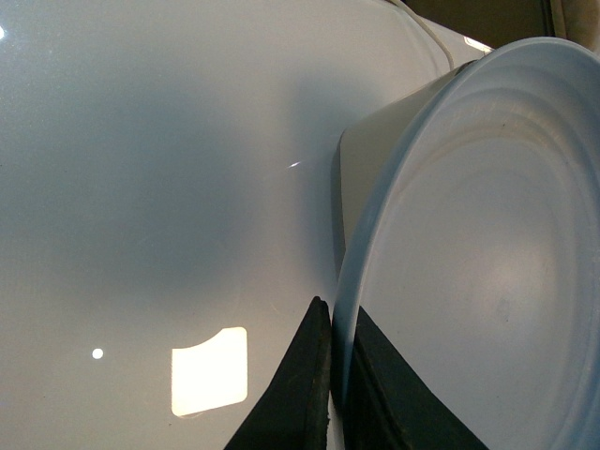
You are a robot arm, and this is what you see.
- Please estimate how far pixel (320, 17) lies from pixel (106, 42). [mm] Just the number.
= 261
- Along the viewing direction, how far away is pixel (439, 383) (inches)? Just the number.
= 5.3
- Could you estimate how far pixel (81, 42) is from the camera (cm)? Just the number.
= 32.4
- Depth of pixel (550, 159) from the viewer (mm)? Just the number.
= 165
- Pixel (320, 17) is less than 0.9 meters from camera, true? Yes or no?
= Yes.
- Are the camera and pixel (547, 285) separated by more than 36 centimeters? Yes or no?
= No.
